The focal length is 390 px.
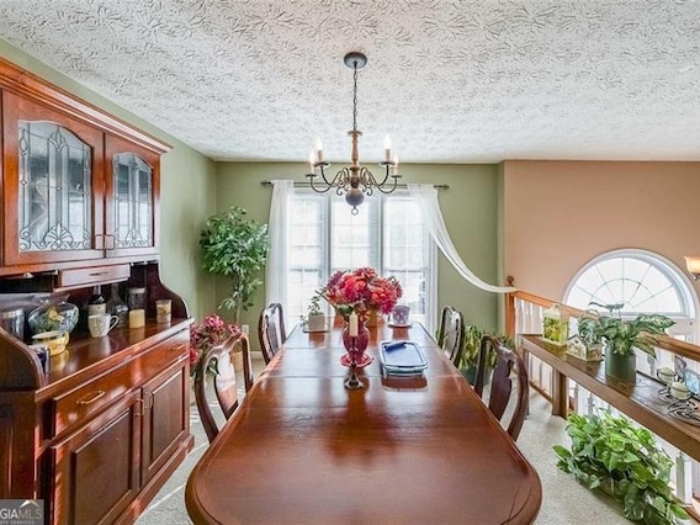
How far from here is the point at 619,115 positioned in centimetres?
302

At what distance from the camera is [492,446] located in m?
1.24

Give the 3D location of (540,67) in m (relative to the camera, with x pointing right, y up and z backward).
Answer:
(1.12, 1.15, -2.23)

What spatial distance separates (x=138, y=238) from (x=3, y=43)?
1.14m

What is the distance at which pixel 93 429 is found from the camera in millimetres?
1709

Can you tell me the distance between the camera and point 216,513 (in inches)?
37.5

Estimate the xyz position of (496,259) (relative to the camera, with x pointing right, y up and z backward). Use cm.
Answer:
(184, 4, -479)

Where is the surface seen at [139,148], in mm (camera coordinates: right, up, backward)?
(-1271, 692, -2375)

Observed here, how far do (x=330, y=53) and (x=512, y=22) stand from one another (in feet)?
3.02

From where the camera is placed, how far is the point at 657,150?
4.09m

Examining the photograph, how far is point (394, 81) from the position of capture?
244 centimetres

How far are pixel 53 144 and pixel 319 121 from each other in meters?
1.93

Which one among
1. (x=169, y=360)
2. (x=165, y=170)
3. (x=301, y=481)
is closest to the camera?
(x=301, y=481)

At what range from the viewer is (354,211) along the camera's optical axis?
8.81ft

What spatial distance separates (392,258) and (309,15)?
10.6 feet

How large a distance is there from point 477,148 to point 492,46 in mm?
2122

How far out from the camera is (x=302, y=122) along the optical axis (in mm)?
3255

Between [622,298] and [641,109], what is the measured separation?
281cm

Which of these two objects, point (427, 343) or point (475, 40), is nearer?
point (475, 40)

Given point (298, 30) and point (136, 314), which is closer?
point (298, 30)

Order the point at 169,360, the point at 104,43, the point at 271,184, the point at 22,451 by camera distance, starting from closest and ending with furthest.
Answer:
the point at 22,451
the point at 104,43
the point at 169,360
the point at 271,184

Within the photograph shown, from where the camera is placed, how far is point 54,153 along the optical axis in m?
1.73
